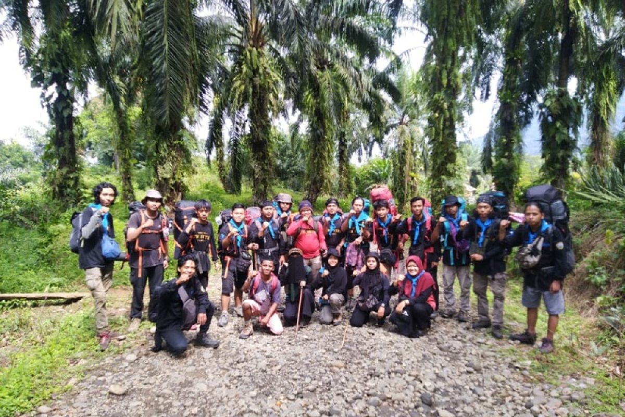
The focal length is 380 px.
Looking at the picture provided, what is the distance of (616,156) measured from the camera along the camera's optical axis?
35.0 ft

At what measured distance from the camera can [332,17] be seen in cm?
1122

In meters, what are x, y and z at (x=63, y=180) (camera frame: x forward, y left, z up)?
(8.88, 5.81, 0.65)

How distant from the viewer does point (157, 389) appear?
11.6 ft

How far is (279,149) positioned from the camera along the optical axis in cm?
2289

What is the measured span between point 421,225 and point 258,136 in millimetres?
6153

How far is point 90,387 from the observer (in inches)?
142

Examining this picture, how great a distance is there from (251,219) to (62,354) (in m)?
2.86

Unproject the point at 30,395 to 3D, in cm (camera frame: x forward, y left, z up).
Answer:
(341, 252, -167)

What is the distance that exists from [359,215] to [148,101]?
4706 millimetres

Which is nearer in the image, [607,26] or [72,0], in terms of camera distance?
[72,0]

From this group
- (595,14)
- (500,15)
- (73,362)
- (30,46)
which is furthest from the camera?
(500,15)

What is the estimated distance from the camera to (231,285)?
5320 millimetres

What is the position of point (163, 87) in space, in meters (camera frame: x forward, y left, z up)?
(6.59, 2.58, 2.10)

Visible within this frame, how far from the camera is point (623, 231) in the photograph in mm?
5863

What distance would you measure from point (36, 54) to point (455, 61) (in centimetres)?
904

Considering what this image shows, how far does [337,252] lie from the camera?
538cm

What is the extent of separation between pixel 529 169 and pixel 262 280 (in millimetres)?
27345

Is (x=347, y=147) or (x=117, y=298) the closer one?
(x=117, y=298)

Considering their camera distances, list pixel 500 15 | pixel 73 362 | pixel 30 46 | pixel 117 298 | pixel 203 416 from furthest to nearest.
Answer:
1. pixel 500 15
2. pixel 30 46
3. pixel 117 298
4. pixel 73 362
5. pixel 203 416

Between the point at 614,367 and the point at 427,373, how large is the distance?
81.1 inches

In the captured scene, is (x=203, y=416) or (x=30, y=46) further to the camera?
(x=30, y=46)

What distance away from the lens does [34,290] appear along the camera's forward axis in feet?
20.9
